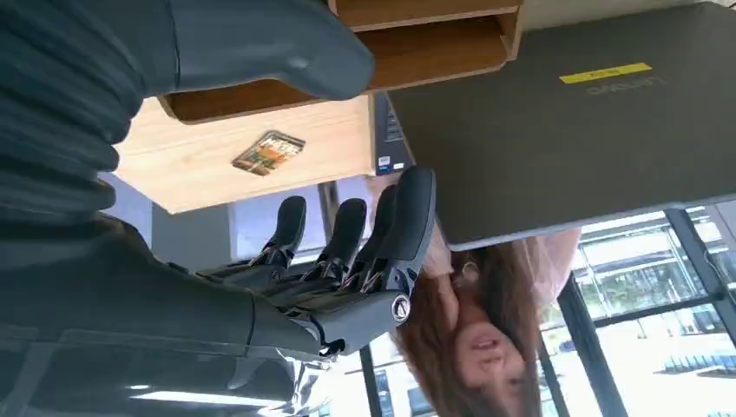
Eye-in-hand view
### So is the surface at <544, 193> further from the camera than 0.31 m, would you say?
No

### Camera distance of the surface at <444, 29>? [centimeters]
22.5 cm

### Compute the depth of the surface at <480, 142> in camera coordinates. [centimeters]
26.3 cm

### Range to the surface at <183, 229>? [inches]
41.0 in

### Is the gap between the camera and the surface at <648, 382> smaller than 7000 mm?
Yes

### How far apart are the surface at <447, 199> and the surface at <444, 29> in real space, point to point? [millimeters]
102 mm

